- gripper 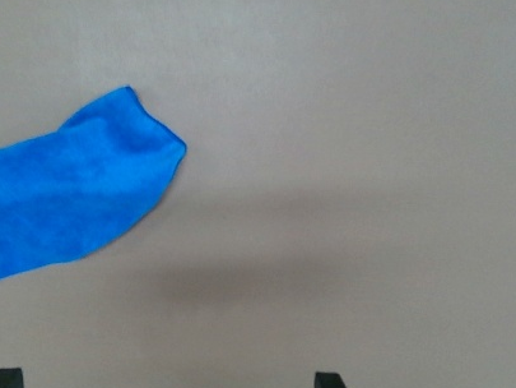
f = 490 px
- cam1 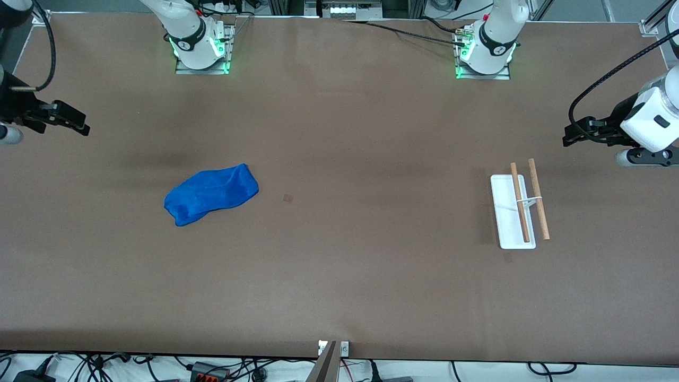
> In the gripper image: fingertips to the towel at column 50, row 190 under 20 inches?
yes
